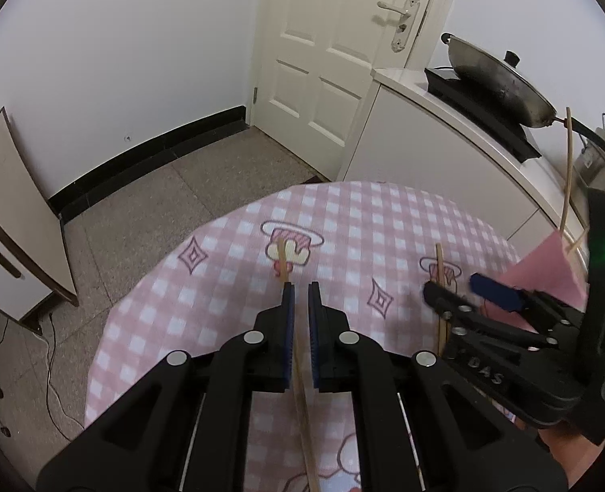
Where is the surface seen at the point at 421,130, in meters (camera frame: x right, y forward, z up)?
(0.217, 0.382, 0.206)

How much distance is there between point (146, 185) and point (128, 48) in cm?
71.4

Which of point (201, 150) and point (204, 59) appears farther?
point (201, 150)

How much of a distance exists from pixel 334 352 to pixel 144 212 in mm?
1181

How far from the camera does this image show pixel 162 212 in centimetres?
99.6

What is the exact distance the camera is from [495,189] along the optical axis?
0.333 m

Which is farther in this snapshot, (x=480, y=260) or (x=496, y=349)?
(x=480, y=260)

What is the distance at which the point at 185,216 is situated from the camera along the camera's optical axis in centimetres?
101.0

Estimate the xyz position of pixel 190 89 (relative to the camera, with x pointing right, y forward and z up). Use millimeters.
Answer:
(-612, 1052, 836)

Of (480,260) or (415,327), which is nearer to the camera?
(415,327)

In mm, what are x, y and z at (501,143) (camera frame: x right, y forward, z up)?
(379, 329, 185)

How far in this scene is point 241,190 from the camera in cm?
115.4

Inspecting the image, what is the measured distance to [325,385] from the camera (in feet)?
0.231

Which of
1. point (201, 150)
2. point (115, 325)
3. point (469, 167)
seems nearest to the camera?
point (115, 325)

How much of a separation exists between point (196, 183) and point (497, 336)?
125.5 centimetres

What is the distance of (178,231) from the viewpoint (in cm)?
96.0

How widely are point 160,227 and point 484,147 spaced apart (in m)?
1.126

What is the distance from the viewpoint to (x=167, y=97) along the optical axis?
988 millimetres

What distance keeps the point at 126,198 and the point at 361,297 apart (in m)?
1.256

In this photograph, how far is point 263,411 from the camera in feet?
0.436

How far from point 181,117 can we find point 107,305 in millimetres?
1056

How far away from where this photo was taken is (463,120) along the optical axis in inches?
12.92

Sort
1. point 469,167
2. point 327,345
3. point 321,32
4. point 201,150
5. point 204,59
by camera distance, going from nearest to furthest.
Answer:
point 327,345, point 469,167, point 321,32, point 204,59, point 201,150
